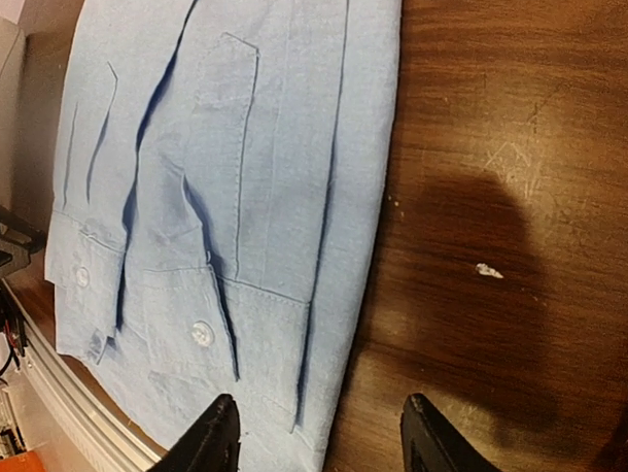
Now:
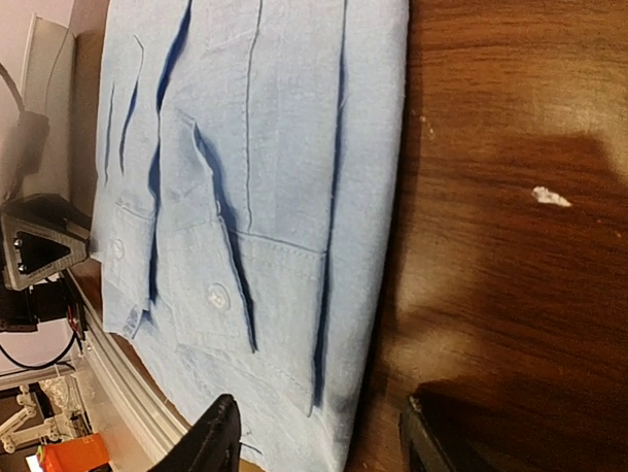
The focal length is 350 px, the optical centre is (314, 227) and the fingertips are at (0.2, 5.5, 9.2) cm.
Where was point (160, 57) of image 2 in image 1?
[137, 94]
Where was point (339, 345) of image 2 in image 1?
[320, 375]
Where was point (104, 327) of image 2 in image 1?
[57, 348]
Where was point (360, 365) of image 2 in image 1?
[337, 390]
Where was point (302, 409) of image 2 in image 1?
[285, 427]
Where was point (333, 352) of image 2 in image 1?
[314, 381]
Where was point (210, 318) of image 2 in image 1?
[192, 351]
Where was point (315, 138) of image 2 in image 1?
[306, 210]
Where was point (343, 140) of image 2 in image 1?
[329, 214]
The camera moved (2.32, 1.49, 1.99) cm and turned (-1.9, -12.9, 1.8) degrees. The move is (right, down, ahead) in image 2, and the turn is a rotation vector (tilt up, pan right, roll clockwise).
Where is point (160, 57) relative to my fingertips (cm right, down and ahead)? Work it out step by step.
Same point in image 1: (137, 94)
Lens distortion: significant, but it mostly cancels in the depth
With the camera's turn undone = (137, 94) rotated by (1.9, 12.9, -1.8) degrees = (222, 96)
Disparity in x = 222 - 160 = 62 px
Pixels from centre = 222 - 314 = -92 px
Depth = (focal length · move right - pixels from centre · move ahead) / disparity = (350 · 2.32 - (-92) · 1.99) / 62 = (812 - (-183.08)) / 62 = 995.08 / 62 = 16.0 cm
Right of the camera ≈ -8.3 cm
Down from the camera ≈ -9.2 cm
From the fingertips = (right, down, depth) - fingertips = (-8.3, -9.2, 16.0) - (0.2, 5.5, 9.2) = (-8.5, -14.7, 6.8) cm
Would closing now pinch that exact spot? no
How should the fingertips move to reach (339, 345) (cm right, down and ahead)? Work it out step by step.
Same point in image 1: (320, 375)
Lens distortion: small
With the camera's turn undone = (320, 375) rotated by (1.9, 12.9, -1.8) degrees = (404, 364)
Disparity in x = 404 - 339 = 65 px
Pixels from centre = 404 - 314 = 90 px
Depth = (focal length · move right - pixels from centre · move ahead) / disparity = (350 · 2.32 - 90 · 1.99) / 65 = (812 - 179.1) / 65 = 632.9 / 65 = 9.7 cm
Right of the camera = (x - centre x) · depth / focal length = (339 - 314) · 9.7 / 350 = 0.7 cm
Down from the camera = (y - centre y) · depth / focal length = (345 - 227) · 9.7 / 350 = 3.3 cm
From the fingertips = (right, down, depth) - fingertips = (0.7, 3.3, 9.7) - (0.2, 5.5, 9.2) = (0.5, -2.2, 0.5) cm
Would closing now pinch that exact spot? maybe
